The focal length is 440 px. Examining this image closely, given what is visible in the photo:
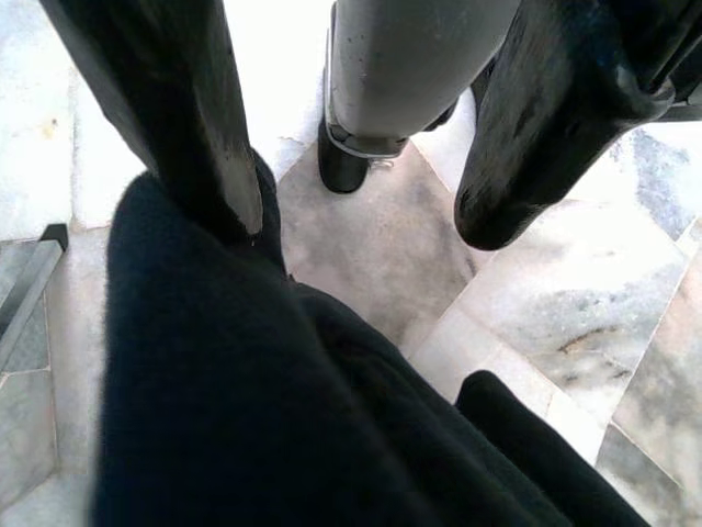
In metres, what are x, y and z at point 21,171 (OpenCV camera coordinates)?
(-0.411, -0.115, 0.551)

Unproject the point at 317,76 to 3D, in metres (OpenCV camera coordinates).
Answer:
(-0.045, -0.257, 0.605)

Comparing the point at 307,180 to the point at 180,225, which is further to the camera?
the point at 307,180

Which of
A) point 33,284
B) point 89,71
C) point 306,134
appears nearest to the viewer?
point 89,71

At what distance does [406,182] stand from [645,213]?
404 mm

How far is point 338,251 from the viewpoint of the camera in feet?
2.033

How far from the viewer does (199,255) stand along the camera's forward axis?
0.226 ft

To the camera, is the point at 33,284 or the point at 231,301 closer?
the point at 231,301

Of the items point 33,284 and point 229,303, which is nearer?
point 229,303

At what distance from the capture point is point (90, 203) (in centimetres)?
56.7

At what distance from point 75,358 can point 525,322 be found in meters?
0.636

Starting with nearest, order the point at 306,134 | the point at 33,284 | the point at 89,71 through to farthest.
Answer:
the point at 89,71 → the point at 33,284 → the point at 306,134

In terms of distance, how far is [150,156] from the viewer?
0.061m

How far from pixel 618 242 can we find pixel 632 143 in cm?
15.8

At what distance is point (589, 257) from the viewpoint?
0.692 meters

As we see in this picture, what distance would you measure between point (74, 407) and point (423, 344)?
479 mm

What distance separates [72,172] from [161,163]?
0.607m

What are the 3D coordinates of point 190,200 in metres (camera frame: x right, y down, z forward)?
(-0.025, -0.010, 0.068)

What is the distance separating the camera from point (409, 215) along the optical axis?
637 mm

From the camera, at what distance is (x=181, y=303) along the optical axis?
0.063 m

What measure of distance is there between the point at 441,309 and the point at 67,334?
50.6cm

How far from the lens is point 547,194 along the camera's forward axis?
0.074 m

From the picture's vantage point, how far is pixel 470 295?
658 millimetres
